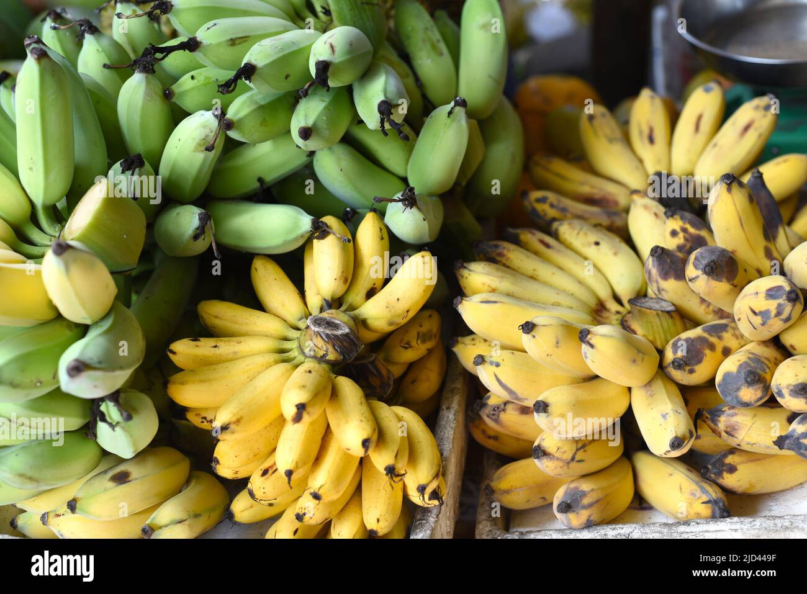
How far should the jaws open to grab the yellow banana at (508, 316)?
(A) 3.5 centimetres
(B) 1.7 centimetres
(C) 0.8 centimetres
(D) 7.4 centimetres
A
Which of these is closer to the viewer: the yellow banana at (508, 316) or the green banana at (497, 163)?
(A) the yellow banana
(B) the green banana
A
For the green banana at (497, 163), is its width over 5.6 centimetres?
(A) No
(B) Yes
A
